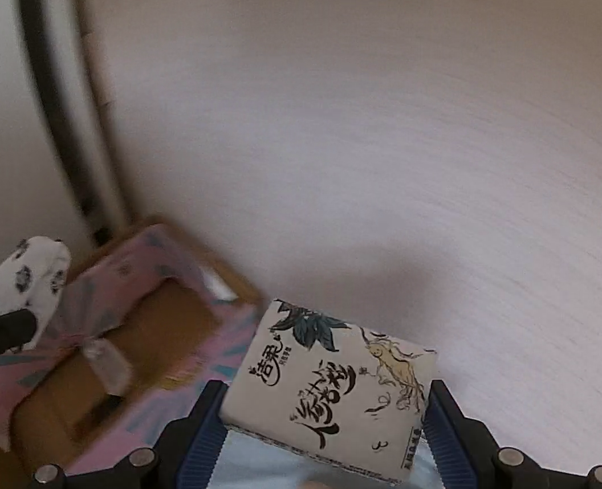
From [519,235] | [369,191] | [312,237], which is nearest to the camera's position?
[519,235]

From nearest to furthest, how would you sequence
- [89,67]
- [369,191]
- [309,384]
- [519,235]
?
[309,384], [519,235], [369,191], [89,67]

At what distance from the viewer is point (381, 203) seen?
16.9cm

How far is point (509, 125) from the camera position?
106 millimetres

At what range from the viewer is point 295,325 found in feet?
0.35

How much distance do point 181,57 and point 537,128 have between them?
0.716 ft

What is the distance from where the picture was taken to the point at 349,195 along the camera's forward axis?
0.593 ft

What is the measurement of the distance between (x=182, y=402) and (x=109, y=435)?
0.196 ft

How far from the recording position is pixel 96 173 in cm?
34.6

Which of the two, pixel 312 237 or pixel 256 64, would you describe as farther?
pixel 312 237

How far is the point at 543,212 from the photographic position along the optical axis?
0.368 ft

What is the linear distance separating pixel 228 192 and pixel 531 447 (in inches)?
11.14

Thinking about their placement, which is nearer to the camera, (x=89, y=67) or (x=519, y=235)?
(x=519, y=235)

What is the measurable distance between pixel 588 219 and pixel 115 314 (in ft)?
1.18

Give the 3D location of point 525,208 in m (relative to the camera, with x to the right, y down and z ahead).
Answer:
(0.087, -0.017, 0.117)

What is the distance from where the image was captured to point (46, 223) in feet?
1.07

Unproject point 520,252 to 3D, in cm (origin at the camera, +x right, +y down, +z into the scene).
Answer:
(9.2, 0.1, 12.7)

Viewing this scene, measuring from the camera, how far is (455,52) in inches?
4.19

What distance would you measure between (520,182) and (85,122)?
0.39m

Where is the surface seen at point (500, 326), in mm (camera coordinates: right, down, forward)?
(99, 38, 151)

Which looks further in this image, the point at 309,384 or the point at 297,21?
the point at 297,21

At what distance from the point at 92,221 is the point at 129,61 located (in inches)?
8.12

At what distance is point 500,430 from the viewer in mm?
182
